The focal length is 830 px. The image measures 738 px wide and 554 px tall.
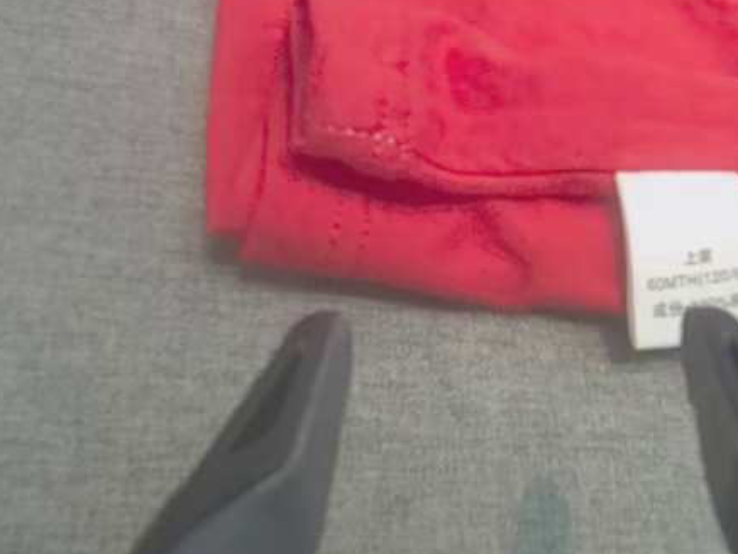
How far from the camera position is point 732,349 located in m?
0.087

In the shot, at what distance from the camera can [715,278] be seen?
0.448 ft

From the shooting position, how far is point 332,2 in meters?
0.135

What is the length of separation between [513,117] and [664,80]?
0.032m

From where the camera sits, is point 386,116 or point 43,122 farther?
point 43,122

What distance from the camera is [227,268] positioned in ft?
0.458

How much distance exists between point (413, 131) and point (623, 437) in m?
0.062

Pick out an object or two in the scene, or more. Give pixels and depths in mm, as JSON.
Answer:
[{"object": "label", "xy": [689, 260], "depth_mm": 136}]

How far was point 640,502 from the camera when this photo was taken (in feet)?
0.436

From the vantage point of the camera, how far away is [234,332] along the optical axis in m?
0.135

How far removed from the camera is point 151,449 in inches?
4.94

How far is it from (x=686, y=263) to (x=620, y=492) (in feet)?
0.132

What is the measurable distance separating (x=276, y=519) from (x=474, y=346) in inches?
2.55

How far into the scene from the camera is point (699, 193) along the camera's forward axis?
0.138 meters

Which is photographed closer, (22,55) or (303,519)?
(303,519)

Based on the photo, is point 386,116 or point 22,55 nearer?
point 386,116

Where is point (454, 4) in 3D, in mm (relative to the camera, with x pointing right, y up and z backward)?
(18, 57, -174)

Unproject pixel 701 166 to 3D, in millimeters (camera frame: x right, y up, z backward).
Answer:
(59, 20, -141)
